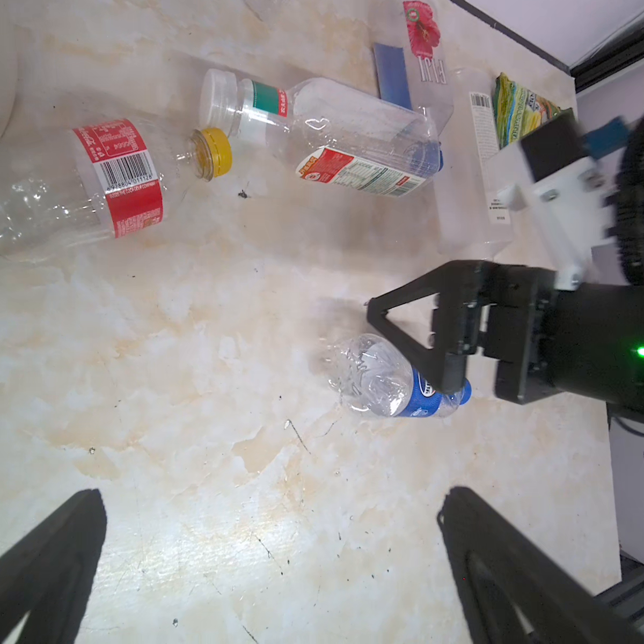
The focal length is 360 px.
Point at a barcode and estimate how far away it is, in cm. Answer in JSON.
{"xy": [126, 170], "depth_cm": 20.1}
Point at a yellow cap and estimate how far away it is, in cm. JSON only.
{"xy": [216, 137], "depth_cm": 24.6}
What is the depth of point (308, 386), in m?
0.309
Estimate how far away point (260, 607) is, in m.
0.272
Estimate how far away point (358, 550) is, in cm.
31.4
